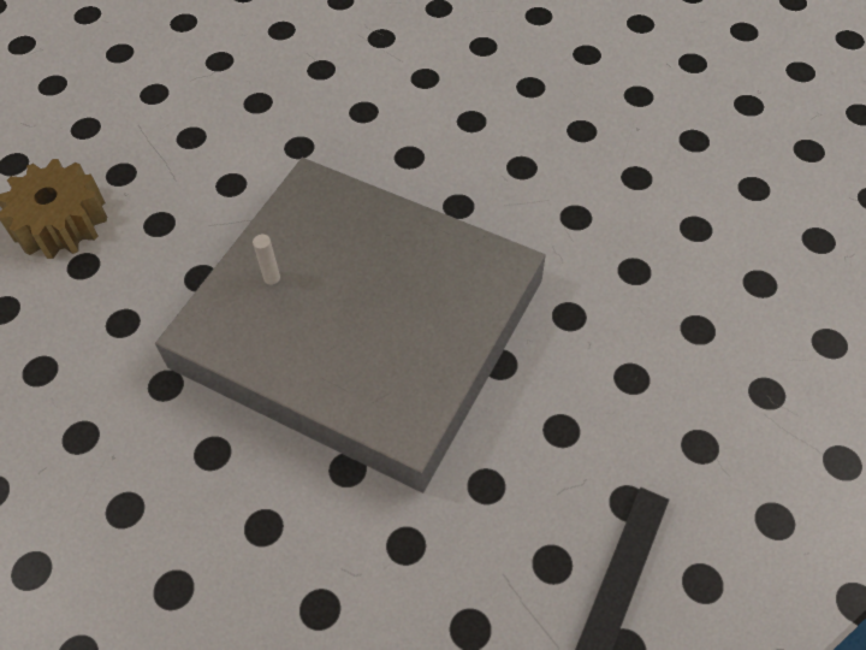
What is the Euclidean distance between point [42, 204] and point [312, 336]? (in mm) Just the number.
147
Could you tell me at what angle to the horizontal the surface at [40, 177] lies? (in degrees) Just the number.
0
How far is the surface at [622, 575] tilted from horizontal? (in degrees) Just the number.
0
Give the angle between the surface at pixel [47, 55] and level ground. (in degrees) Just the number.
0
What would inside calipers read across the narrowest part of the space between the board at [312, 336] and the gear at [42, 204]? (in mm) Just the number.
68
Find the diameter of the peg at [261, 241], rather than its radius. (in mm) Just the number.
7
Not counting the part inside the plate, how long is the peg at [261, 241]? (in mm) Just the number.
24
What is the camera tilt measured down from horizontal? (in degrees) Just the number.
58
